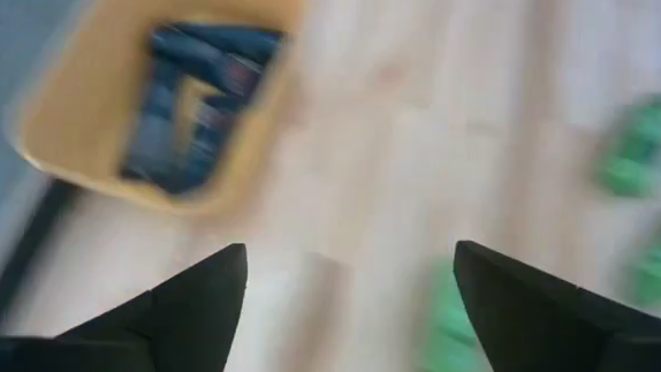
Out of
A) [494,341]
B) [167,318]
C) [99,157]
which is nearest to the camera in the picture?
[167,318]

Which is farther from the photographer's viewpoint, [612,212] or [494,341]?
[612,212]

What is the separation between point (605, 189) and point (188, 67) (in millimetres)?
358

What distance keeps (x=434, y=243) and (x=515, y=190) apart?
3.29 inches

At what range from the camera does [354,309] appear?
0.897ft

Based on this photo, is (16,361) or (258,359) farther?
(258,359)

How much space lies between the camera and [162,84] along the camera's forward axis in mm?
292

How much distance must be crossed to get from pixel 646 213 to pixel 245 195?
326 mm

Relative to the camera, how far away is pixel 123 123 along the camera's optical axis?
29.9 cm

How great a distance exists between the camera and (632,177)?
0.302 m

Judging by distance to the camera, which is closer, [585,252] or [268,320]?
[268,320]

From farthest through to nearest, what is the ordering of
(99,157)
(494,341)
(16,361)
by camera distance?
(99,157)
(494,341)
(16,361)

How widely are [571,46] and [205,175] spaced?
0.356m

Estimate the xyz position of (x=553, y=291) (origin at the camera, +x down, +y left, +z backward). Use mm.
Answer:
(21, -43, -73)

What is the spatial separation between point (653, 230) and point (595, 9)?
221 mm

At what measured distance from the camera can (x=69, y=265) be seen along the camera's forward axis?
0.891 feet

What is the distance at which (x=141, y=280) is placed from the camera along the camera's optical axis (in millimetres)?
271

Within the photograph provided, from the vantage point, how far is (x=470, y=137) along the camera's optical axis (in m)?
0.322

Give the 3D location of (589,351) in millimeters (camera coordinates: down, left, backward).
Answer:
(27, -42, -62)

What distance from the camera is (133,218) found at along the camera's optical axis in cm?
28.5

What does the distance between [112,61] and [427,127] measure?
10.19 inches

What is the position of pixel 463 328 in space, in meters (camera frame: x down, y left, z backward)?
(0.095, -0.088, -0.248)

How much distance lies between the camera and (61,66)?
0.241 metres
